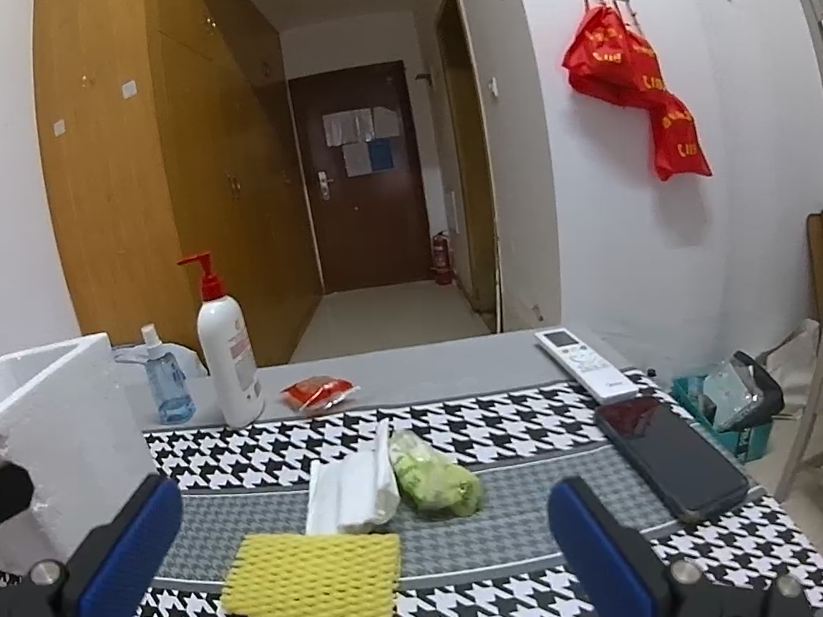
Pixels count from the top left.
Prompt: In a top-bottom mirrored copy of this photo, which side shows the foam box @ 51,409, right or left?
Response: Left

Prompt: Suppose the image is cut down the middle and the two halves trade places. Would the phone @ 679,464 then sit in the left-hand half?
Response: Yes

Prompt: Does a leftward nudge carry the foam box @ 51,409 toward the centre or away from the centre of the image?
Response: Away from the centre

